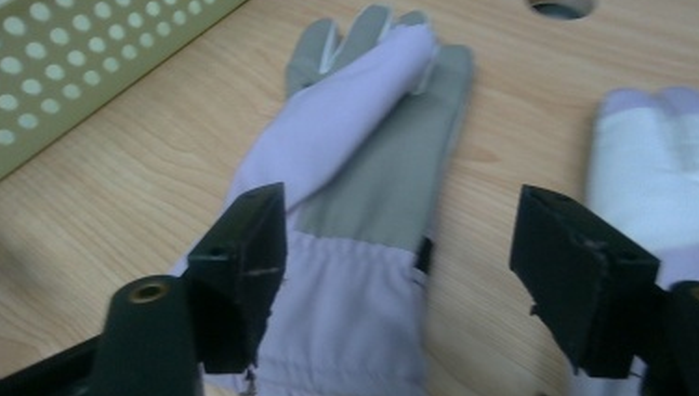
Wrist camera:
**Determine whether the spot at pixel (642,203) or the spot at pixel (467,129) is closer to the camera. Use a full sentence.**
Between the spot at pixel (642,203) and the spot at pixel (467,129), the lens is nearest to the spot at pixel (642,203).

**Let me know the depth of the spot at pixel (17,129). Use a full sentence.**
From the viewpoint of this photo, the spot at pixel (17,129) is 24.1 cm away.

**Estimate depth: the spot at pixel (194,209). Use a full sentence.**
From the viewpoint of this photo, the spot at pixel (194,209) is 22.6 cm away.

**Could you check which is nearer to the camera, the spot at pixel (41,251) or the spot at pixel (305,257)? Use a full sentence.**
Between the spot at pixel (41,251) and the spot at pixel (305,257), the one that comes first in depth is the spot at pixel (305,257).

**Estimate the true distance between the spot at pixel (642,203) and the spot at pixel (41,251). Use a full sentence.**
The real-world distance between the spot at pixel (642,203) and the spot at pixel (41,251) is approximately 29.3 cm.

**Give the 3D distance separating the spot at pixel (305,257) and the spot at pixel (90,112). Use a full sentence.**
The vector from the spot at pixel (305,257) to the spot at pixel (90,112) has a length of 20.0 cm.

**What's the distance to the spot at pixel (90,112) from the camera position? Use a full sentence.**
Seen from the camera, the spot at pixel (90,112) lies at a depth of 27.0 cm.

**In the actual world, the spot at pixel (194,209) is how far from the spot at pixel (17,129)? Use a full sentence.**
In the real scene, the spot at pixel (194,209) and the spot at pixel (17,129) are separated by 12.0 cm, point to point.

